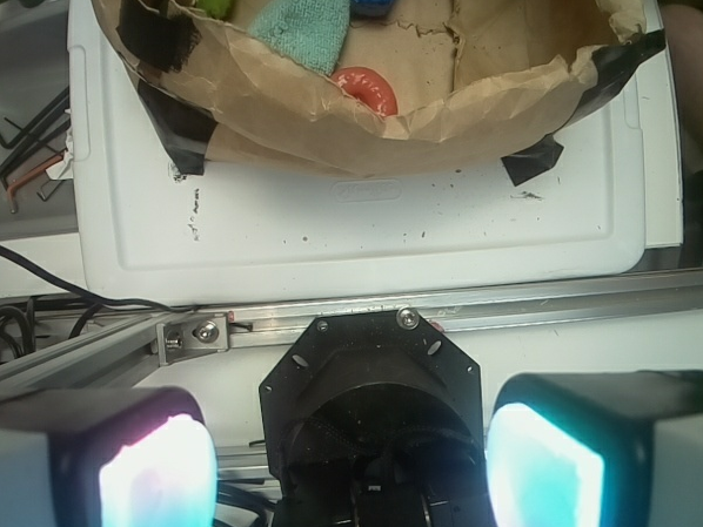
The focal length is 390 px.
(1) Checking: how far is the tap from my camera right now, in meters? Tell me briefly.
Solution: I don't see any tap in this image.
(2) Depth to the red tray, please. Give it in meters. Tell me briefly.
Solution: I can't find the red tray in this picture.
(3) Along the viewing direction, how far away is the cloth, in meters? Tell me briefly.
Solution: The depth of the cloth is 0.236 m.
